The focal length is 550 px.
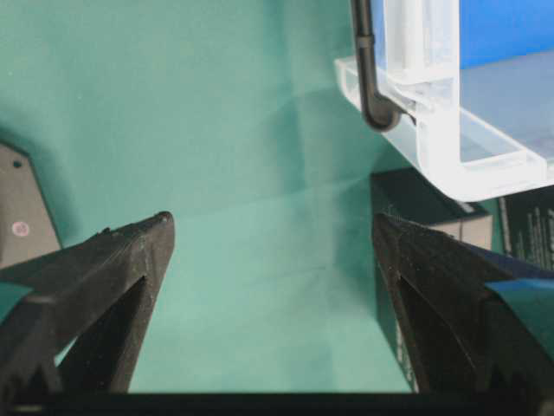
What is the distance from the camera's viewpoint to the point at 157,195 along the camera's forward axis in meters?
0.400

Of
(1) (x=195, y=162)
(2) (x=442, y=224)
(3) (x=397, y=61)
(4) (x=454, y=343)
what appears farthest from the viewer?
(1) (x=195, y=162)

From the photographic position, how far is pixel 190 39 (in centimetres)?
36.1

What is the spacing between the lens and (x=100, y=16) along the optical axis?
13.61 inches

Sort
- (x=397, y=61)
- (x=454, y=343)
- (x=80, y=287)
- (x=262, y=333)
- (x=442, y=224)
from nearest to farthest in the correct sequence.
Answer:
(x=80, y=287)
(x=454, y=343)
(x=397, y=61)
(x=442, y=224)
(x=262, y=333)

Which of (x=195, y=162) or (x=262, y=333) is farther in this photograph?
(x=262, y=333)

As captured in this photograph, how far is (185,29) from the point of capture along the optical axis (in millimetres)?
358

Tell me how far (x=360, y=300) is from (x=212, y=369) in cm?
14.0

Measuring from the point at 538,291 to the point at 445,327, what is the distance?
3.7 cm

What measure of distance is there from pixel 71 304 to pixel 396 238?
7.9cm

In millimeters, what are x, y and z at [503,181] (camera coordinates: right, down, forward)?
(105, -10, 246)

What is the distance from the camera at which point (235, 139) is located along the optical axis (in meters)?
0.394

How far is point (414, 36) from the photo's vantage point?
0.707ft

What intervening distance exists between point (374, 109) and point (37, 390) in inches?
9.53

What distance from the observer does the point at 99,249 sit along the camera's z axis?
12.6 cm

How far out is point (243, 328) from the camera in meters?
0.460

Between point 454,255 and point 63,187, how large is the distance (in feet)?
1.060

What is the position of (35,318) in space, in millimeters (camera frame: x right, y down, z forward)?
(-39, 19, 91)

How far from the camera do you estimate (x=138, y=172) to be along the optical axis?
39.0 cm

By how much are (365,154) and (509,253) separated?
15.2 centimetres

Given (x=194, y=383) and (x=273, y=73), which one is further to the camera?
(x=194, y=383)

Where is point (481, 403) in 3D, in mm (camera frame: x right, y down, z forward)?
(33, 31, 85)
